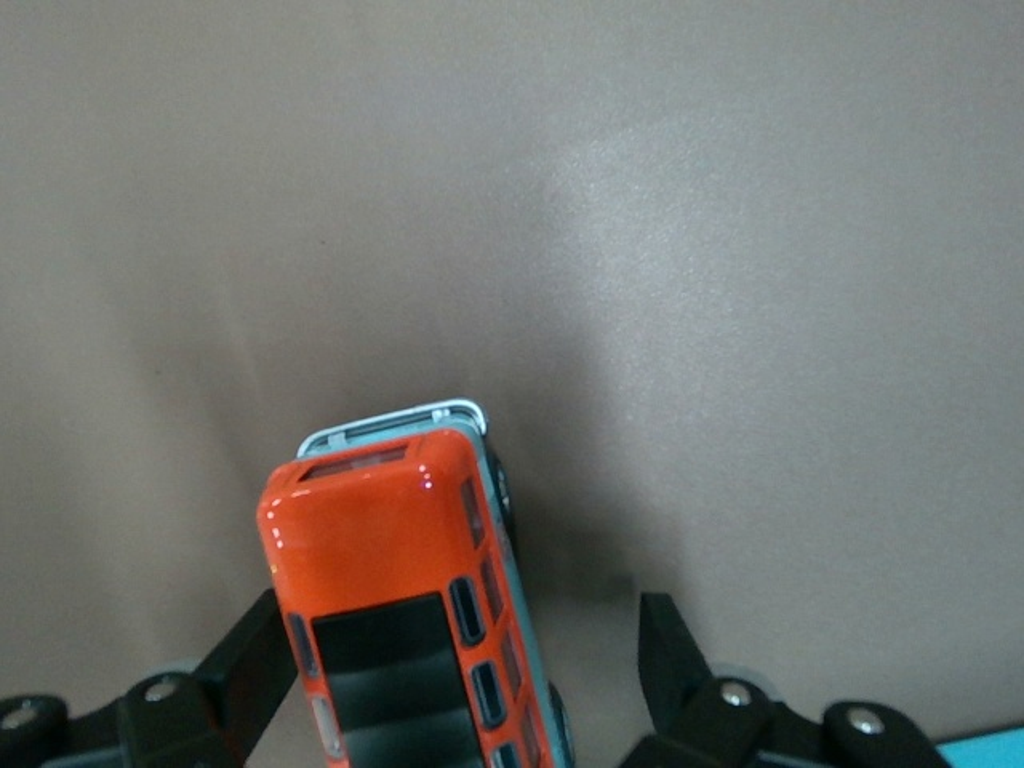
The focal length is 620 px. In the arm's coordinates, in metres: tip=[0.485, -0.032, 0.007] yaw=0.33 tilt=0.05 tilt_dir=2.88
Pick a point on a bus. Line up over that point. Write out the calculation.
Bus: at (386, 524)
Where the gripper would land: (475, 611)
Offset right in the image: about -0.012 m
Offset up in the image: about 0.039 m
Image right, in the arm's axes = (cos(yaw), sin(yaw)) = (cos(0.33), sin(0.33)) = (0.946, 0.324)
Image up, in the arm's axes = (-sin(yaw), cos(yaw)) = (-0.324, 0.946)
Move = offset right * image right + offset up * image up = -0.012 * (0.946, 0.324) + 0.039 * (-0.324, 0.946) = (-0.024, 0.033) m
Target = tip + move = (0.485, -0.032) + (-0.024, 0.033) = (0.461, 0.001) m
Length of the move = sqrt((-0.024)^2 + 0.033^2) = 0.041 m
Lined up before moving (within 0.02 m)? 0.041 >= 0.02, so no
